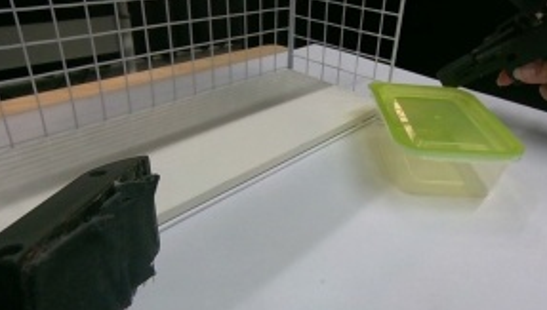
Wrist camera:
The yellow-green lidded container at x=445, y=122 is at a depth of 0.36 meters.
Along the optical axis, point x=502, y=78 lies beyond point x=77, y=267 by 0.37 meters.
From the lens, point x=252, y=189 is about 0.34 meters away.
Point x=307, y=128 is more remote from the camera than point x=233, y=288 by 0.16 meters.
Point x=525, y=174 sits 0.38 meters from the camera.
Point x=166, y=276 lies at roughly 0.26 meters from the camera.
